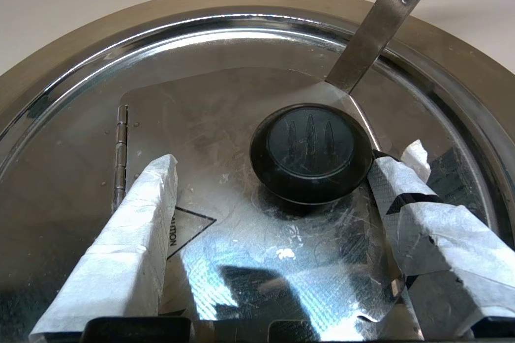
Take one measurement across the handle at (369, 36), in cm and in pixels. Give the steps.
Actual size ≈ 1.4 cm
Edges: (358, 28), (384, 47)
Size in pixels = √((384 − 358)² + (47 − 28)²) = 32 px
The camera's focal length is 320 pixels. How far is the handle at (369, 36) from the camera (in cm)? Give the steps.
Depth = focal length × actual size / size in pixels = 320 × 1.4 / 32 = 14.0 cm
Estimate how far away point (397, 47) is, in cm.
16.1
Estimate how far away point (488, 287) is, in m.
0.065
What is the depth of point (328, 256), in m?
0.109
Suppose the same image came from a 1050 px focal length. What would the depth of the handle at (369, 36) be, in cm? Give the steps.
Depth = focal length × actual size / size in pixels = 1050 × 1.4 / 32 = 45.9 cm
